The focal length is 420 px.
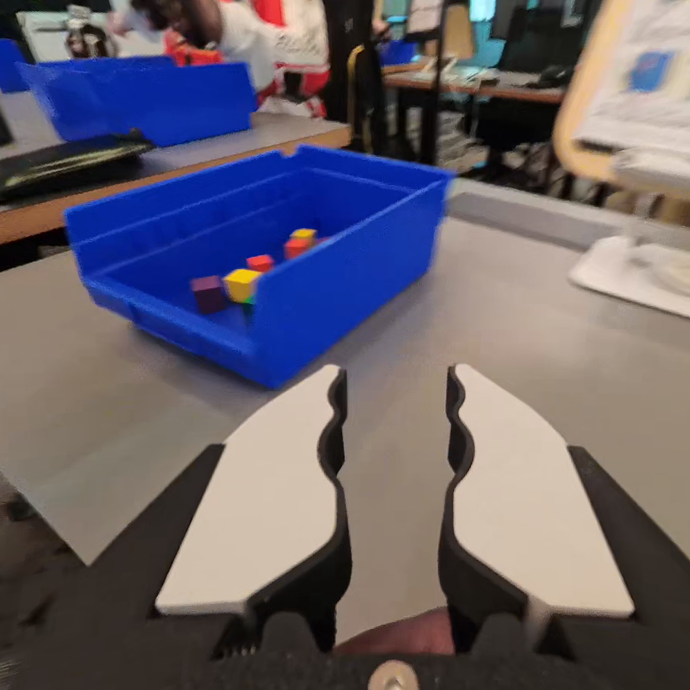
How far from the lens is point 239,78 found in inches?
33.20

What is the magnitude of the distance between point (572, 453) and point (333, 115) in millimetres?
1618

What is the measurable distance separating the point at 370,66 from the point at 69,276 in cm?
128.6

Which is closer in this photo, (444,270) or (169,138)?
(444,270)

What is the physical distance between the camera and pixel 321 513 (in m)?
0.074

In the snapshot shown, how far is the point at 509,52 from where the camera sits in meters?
2.874

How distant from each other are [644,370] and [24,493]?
0.467 meters

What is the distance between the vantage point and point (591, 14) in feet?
5.003

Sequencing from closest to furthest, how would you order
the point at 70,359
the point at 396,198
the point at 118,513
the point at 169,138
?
the point at 118,513 < the point at 70,359 < the point at 396,198 < the point at 169,138

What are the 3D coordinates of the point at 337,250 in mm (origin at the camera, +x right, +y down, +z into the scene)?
(-2, -67, 326)

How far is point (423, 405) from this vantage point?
1.036ft

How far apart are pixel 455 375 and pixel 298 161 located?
1.652ft

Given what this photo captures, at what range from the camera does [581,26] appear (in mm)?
1562

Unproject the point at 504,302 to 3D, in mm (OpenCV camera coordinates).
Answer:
(173, -44, 433)

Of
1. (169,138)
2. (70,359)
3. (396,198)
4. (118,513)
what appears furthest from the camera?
(169,138)

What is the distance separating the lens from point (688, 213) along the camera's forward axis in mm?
1441

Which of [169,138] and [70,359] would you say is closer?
[70,359]

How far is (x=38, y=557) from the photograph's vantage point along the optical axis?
1.803 feet

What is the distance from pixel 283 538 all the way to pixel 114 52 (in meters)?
1.492

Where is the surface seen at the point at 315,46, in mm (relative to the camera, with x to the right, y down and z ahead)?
(-56, -707, 1137)

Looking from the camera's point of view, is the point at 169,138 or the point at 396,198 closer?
the point at 396,198

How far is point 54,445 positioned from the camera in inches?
12.24

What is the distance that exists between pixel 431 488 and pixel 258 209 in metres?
0.397
